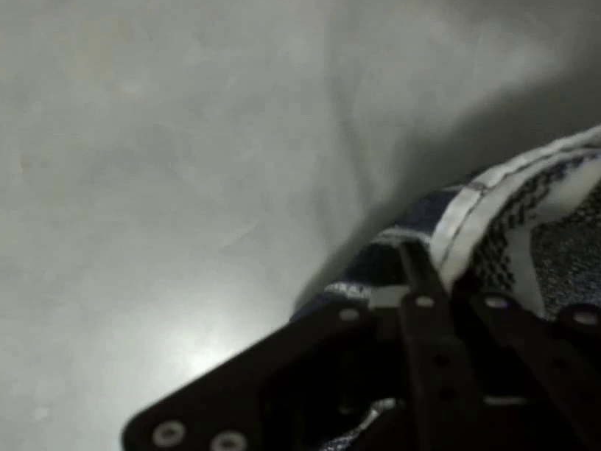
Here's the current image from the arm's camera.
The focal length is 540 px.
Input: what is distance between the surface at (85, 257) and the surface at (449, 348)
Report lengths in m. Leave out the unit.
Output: 0.285
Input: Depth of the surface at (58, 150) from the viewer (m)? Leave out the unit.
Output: 0.340
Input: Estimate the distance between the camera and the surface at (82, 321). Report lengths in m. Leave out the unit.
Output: 0.339
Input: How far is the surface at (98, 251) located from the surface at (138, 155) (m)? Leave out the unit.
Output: 0.064
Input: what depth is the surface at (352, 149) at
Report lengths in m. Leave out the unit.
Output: 0.319
